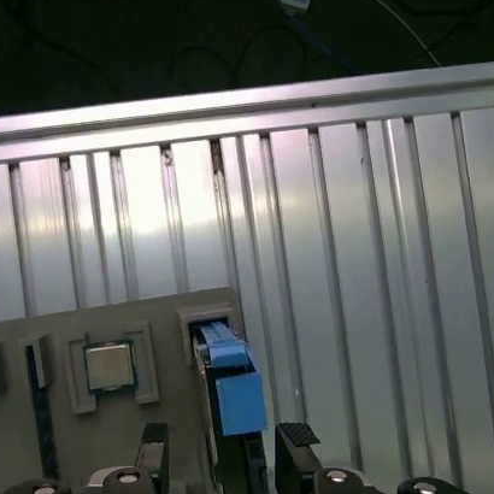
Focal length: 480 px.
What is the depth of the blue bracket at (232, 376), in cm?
22.9
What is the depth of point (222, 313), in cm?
33.9
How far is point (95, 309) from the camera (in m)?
0.366
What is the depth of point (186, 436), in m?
0.363
